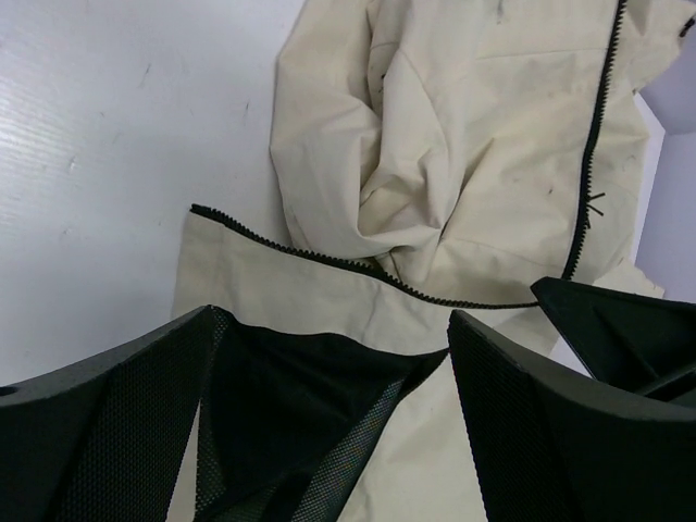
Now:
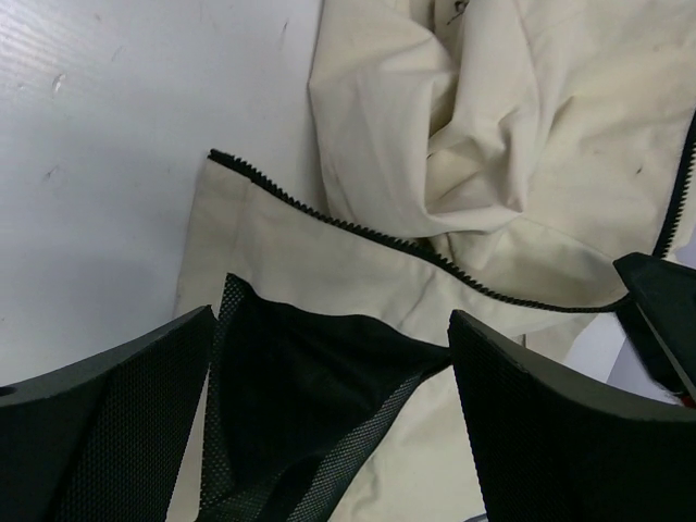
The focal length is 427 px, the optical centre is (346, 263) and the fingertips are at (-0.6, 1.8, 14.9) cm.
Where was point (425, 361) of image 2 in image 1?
[396, 372]
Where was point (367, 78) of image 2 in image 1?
[311, 139]
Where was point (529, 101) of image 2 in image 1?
[439, 143]
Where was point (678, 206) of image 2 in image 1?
[584, 215]
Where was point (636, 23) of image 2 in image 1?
[527, 78]
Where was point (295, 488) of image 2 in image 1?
[287, 504]
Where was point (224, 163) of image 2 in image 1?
[203, 214]
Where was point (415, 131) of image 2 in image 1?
[349, 172]
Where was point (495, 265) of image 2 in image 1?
[440, 280]
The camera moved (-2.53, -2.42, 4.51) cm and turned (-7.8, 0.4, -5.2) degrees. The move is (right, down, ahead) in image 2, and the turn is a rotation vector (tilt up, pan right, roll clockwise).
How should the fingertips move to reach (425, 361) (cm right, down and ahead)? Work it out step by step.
Match in image 1: (396, 372)
Lens distortion: small
With the camera's turn undone = (396, 372) rotated by (7.8, -0.4, 5.2) degrees = (385, 316)
Parallax in y = 316 − 361 = -45 px
Pixels from centre = 316 − 263 = 53 px
Depth = (focal length × move down − pixels from centre × move ahead) ÷ parallax = (427 × (-2.42) − 53 × 4.51) ÷ (-45) = (-1033.34 − 239.03) ÷ (-45) = -1272.37 ÷ (-45) = 28.3 cm
Right of the camera = (x − centre x) × depth ÷ focal length = (425 − 346) × 28.3 ÷ 427 = 5.2 cm
Down from the camera = (y − centre y) × depth ÷ focal length = (361 − 263) × 28.3 ÷ 427 = 6.5 cm
Offset = (right, down, depth) − fingertips = (5.2, 6.5, 28.3) − (-0.6, 1.8, 14.9) = (5.8, 4.7, 13.4) cm
If I closed now, would that point be between the fingertips? no
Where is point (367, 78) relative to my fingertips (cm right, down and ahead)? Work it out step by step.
Match in image 1: (311, 139)
Lens distortion: small
With the camera's turn undone = (311, 139) rotated by (7.8, -0.4, 5.2) degrees = (321, 70)
Parallax in x = 321 − 367 = -46 px
Pixels from centre = 321 − 346 = -25 px
Depth = (focal length × move right − pixels from centre × move ahead) ÷ parallax = (427 × (-2.53) − (-25) × 4.51) ÷ (-46) = (-1080.31 − (-112.75)) ÷ (-46) = -967.56 ÷ (-46) = 21.0 cm
Right of the camera = (x − centre x) × depth ÷ focal length = (367 − 346) × 21.0 ÷ 427 = 1.0 cm
Down from the camera = (y − centre y) × depth ÷ focal length = (78 − 263) × 21.0 ÷ 427 = -9.1 cm
Offset = (right, down, depth) − fingertips = (1.0, -9.1, 21.0) − (-0.6, 1.8, 14.9) = (1.6, -10.9, 6.1) cm
If I closed now, would that point be between the fingertips? no
